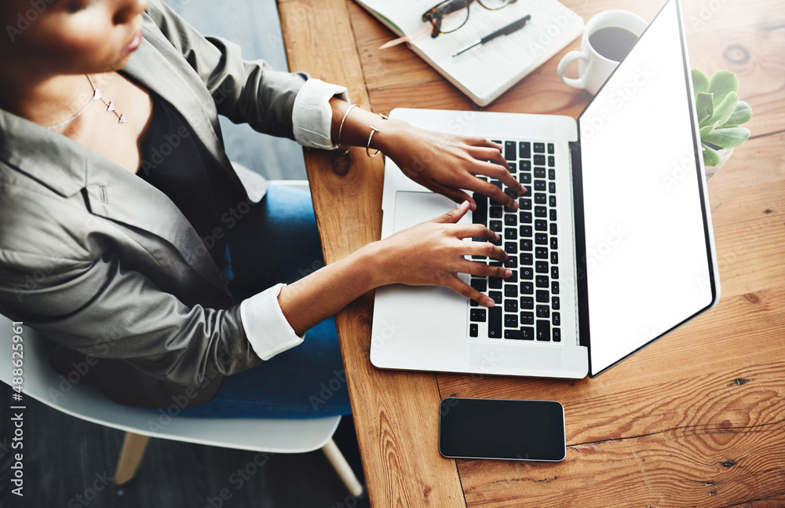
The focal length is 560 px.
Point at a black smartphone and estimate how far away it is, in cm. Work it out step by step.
Position in the image: (502, 429)
Edges: (439, 425), (564, 432)
Span in pixels = sqrt((564 - 439)**2 + (432 - 425)**2) = 125 px
Physical span ~ 14.6 cm
Depth = focal length * physical span / span in pixels = 560 * 14.6 / 125 = 65.4 cm
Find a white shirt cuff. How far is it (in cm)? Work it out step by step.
Position in the image: (268, 324)
Edges: (257, 294), (277, 353)
Span in pixels = sqrt((277 - 257)**2 + (353 - 294)**2) = 62 px
Physical span ~ 7.7 cm
Depth = focal length * physical span / span in pixels = 560 * 7.7 / 62 = 69.5 cm
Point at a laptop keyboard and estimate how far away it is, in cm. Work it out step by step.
Position in the image: (523, 251)
Edges: (516, 339), (530, 141)
Span in pixels = sqrt((530 - 516)**2 + (339 - 141)**2) = 198 px
Physical span ~ 25.5 cm
Depth = focal length * physical span / span in pixels = 560 * 25.5 / 198 = 72.1 cm
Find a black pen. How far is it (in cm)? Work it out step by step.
Position in the image: (498, 33)
Edges: (453, 55), (531, 17)
Span in pixels = sqrt((531 - 453)**2 + (55 - 17)**2) = 87 px
Physical span ~ 12.6 cm
Depth = focal length * physical span / span in pixels = 560 * 12.6 / 87 = 81.1 cm
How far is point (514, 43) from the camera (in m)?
0.809
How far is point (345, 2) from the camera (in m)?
0.857
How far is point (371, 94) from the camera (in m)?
0.821
